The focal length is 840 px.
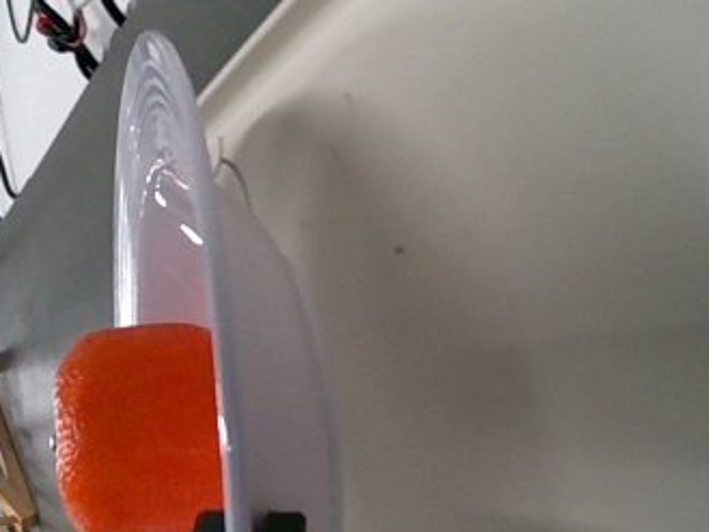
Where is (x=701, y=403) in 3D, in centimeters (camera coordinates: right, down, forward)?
(6.4, 2.6, 15.9)

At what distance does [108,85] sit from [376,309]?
11.29 inches

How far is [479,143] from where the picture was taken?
0.202 m

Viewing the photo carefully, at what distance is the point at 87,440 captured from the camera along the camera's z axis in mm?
204

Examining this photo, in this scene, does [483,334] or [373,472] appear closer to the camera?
[483,334]

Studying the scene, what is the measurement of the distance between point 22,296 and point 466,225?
0.627 m

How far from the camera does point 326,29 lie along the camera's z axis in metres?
0.253

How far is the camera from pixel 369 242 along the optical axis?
0.245 m

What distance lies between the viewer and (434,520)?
0.765ft

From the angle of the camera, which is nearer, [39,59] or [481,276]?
[481,276]

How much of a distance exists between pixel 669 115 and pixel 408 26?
0.272ft

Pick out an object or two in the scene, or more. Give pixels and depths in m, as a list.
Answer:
- orange [132,440]: 0.204 m
- plate [173,220]: 0.258 m
- tray [628,190]: 0.168 m

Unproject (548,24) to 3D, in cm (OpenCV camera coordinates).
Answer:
(4.1, -5.1, 18.1)

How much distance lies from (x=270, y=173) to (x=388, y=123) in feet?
0.239

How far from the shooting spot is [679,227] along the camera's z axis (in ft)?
0.523

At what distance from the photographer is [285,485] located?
0.156 m

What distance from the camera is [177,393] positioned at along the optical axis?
212 mm

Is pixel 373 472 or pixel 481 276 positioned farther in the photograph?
pixel 373 472
